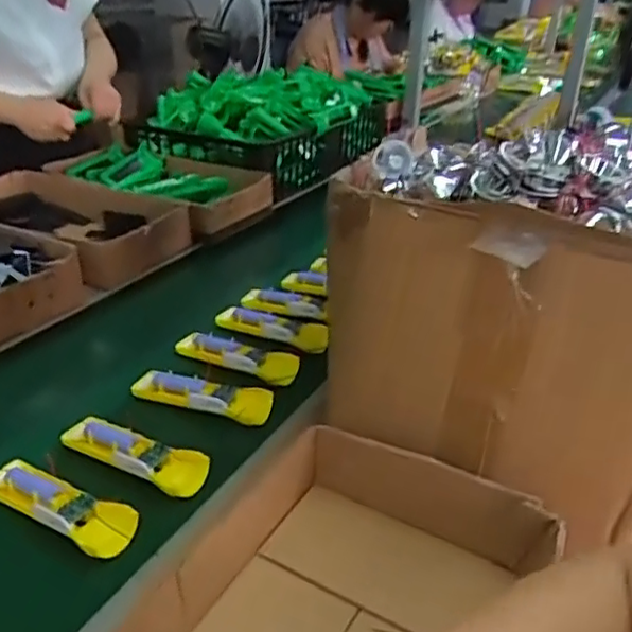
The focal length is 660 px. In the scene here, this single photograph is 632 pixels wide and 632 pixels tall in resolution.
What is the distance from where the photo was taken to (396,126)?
4.885ft

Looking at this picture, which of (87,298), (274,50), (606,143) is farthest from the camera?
(274,50)

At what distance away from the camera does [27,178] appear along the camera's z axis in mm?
1164

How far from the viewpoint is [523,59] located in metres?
1.570

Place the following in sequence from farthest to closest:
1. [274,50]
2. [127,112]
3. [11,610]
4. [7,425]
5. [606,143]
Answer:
[274,50] → [127,112] → [7,425] → [11,610] → [606,143]

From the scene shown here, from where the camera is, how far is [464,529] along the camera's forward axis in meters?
0.555

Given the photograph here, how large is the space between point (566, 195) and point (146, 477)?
453mm

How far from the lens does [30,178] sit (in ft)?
3.814

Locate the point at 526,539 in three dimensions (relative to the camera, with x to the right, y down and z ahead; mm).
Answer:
(167, 177, 523)

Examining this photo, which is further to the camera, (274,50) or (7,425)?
(274,50)

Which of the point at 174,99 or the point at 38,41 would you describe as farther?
the point at 174,99

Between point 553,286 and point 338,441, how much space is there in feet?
0.758

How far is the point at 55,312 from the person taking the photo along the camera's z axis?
0.906m

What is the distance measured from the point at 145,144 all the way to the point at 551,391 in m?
1.005

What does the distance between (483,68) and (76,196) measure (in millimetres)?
946

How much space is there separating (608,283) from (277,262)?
715 millimetres

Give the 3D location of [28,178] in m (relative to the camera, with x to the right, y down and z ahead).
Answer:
(-0.508, -0.242, 1.165)

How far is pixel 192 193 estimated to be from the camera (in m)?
1.145

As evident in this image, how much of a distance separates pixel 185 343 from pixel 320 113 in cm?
62.2

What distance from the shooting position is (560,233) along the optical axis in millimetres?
474

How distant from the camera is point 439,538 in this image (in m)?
0.575

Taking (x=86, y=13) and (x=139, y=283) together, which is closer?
(x=139, y=283)

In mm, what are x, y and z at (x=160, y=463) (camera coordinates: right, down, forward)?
(-151, 144, 643)
